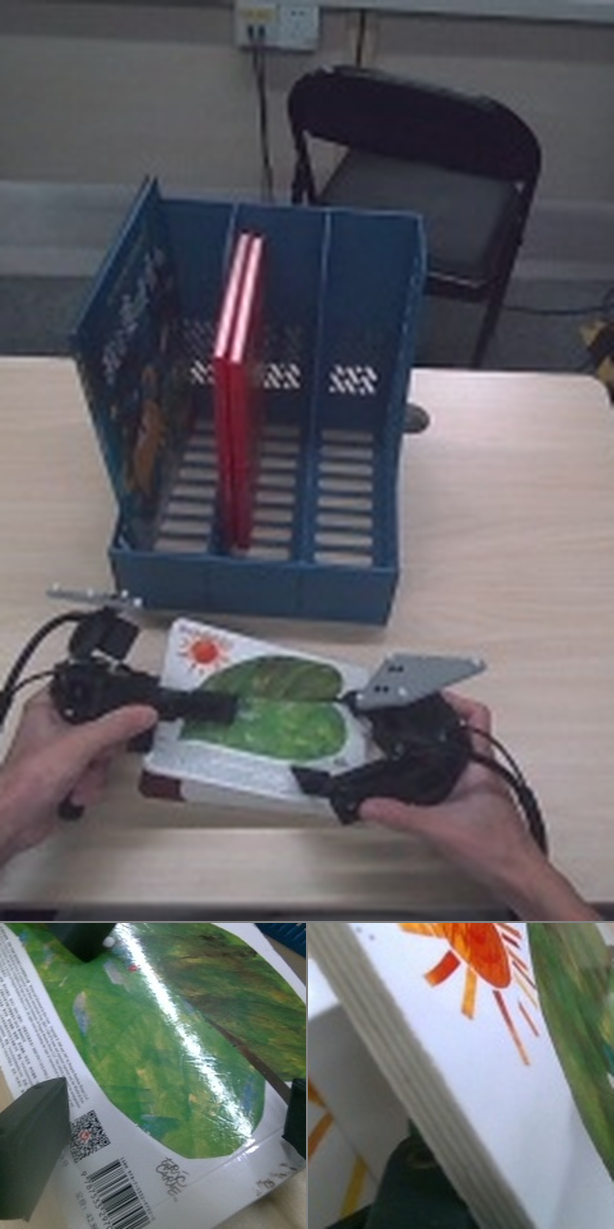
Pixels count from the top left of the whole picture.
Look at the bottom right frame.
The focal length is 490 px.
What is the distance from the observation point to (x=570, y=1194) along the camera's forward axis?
0.07m

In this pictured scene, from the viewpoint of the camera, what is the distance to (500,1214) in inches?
2.44

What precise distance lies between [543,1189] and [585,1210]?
0.01m

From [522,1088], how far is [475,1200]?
0.058 ft

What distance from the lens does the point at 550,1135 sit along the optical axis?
0.07 m

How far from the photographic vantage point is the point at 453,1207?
0.211 ft

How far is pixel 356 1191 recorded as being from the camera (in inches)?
3.94

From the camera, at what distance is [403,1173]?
72 millimetres

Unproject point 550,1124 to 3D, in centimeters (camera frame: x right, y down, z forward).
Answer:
(1.4, 0.7, 7.4)

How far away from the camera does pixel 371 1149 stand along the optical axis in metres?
0.10

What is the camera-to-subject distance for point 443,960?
69 mm

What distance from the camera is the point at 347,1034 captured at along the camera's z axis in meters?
0.11

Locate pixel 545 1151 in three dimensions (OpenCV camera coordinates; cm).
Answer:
(1.2, 1.1, 6.9)

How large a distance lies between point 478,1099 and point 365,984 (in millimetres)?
19

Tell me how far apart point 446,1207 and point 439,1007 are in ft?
0.08

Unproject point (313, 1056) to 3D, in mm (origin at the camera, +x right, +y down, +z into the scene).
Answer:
(-34, -5, 124)
